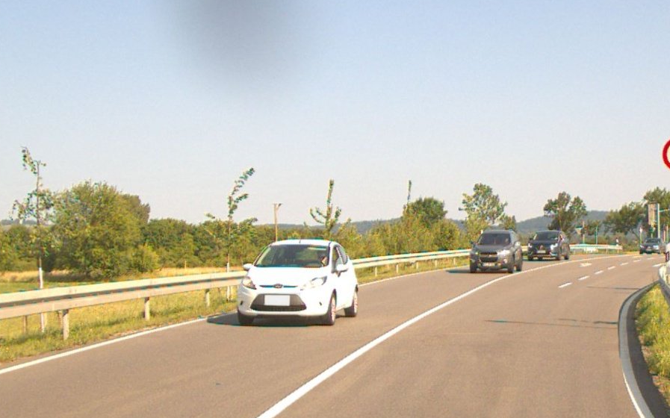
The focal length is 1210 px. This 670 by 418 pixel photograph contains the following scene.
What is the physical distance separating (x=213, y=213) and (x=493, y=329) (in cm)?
2119

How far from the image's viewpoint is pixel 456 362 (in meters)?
14.8

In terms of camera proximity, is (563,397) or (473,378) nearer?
(563,397)

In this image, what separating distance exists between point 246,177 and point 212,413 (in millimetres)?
30370

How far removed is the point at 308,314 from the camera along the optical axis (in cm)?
2161

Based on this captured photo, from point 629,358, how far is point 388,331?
5261 mm

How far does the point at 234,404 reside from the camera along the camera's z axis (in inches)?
436

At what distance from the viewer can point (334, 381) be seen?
12886 millimetres

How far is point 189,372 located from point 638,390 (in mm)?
4949

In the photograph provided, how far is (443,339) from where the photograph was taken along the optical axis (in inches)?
711

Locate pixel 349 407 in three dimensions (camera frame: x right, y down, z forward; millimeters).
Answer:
(132, 1704, 10836)

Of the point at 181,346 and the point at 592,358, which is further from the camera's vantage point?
the point at 181,346

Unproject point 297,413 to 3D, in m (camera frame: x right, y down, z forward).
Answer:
(-0.32, 1.68, 10.45)

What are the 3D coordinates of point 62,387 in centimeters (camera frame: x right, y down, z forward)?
(-271, 170, 1233)

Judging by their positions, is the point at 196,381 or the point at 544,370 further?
the point at 544,370

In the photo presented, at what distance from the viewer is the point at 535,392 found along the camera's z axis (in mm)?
11956

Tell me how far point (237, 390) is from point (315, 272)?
976cm

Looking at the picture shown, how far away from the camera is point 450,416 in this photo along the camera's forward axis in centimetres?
1032

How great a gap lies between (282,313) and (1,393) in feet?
33.0

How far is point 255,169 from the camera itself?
4071cm

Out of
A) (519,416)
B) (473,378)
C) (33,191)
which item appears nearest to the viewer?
(519,416)

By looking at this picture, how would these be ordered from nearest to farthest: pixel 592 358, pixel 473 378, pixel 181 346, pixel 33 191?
pixel 473 378 < pixel 592 358 < pixel 181 346 < pixel 33 191

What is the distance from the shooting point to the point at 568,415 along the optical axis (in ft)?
34.3
